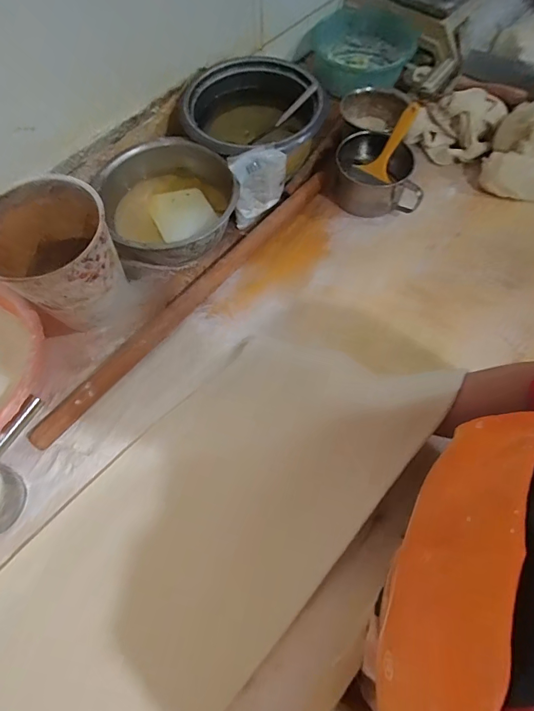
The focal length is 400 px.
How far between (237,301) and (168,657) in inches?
19.60

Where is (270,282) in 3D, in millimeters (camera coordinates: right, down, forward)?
(7, -125, 692)

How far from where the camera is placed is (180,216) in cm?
68.3

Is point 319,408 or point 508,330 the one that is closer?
point 319,408

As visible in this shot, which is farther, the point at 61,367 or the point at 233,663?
the point at 61,367

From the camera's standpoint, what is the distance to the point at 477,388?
435 mm

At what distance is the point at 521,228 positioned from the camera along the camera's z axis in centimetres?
70.4

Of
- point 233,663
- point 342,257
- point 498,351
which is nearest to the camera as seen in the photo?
point 233,663

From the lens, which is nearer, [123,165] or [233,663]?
[233,663]

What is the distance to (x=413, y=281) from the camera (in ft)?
2.163

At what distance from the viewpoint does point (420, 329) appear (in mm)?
641

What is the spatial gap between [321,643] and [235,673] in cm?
10.6

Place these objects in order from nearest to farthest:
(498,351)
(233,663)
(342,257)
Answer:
1. (233,663)
2. (498,351)
3. (342,257)

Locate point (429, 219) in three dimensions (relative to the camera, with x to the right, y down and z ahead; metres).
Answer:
(0.287, -0.240, 0.710)

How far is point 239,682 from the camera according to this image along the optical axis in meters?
0.466

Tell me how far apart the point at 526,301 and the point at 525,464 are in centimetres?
47.7

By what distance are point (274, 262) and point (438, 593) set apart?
1.810 feet

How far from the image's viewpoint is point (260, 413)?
52.7 cm

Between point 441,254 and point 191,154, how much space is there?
1.491 feet

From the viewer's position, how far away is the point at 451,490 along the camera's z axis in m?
0.309

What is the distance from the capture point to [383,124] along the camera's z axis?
73.6 centimetres

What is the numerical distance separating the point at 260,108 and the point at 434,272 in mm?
425

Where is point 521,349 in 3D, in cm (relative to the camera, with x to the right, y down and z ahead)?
(38.9, -0.9, 61.5)
